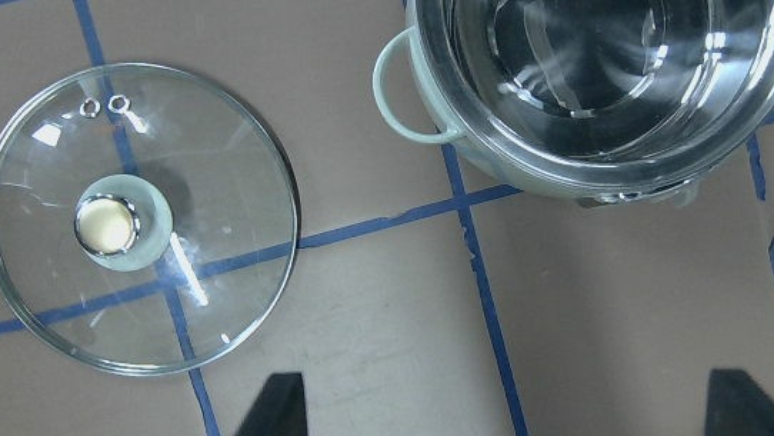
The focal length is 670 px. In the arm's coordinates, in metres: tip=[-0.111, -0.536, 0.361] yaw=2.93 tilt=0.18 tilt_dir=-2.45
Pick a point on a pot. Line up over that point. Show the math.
Pot: pixel (603, 36)
Spot straight below the gripper: (429, 246)
Gap right in the image ≈ 0.128 m
Gap up in the image ≈ 0.156 m
Image right, in the arm's axes = (cos(yaw), sin(yaw)) = (cos(2.93), sin(2.93)) = (-0.978, 0.210)
Image up, in the arm's axes = (-sin(yaw), cos(yaw)) = (-0.210, -0.978)
Move = gap right × image right + gap up × image up = 0.128 × (-0.978, 0.210) + 0.156 × (-0.210, -0.978) = (-0.158, -0.126) m
Goal = tip + move = (-0.111, -0.536) + (-0.158, -0.126) = (-0.269, -0.662) m
Length of the move = √((-0.158)² + (-0.126)²) = 0.202 m
Lined up before the move (within 0.02 m)? 0.202 ≥ 0.02, so no
